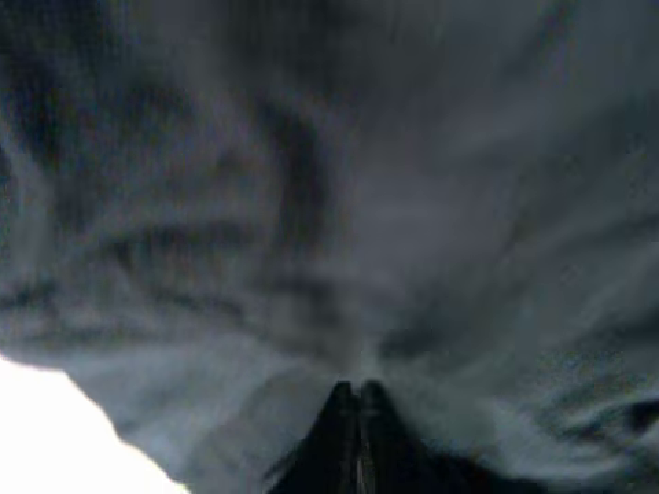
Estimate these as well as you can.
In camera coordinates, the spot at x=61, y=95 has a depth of 0.09 m.
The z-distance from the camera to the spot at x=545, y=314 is 0.09 m.
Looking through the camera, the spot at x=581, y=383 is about 0.09 m away.
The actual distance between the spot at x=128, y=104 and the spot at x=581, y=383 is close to 0.11 m.
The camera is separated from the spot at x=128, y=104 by 0.09 m.
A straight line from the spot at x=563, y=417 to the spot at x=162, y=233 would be 0.10 m long.
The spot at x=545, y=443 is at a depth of 0.10 m.
